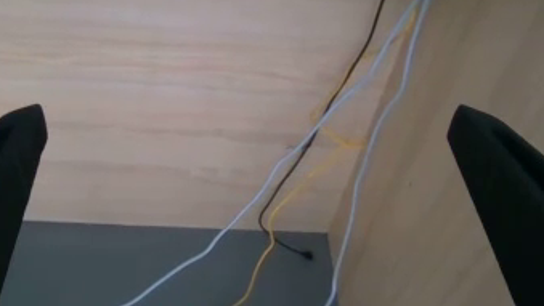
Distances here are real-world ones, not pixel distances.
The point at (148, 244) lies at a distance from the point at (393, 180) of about 545 mm.
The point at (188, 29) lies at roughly 818 mm from the camera.
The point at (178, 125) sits 967 mm from the camera.
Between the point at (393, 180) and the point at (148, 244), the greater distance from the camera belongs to the point at (148, 244).
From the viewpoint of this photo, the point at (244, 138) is 1006 mm away.
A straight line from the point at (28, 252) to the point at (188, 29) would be 624 mm long.
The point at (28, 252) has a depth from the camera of 1090 mm.
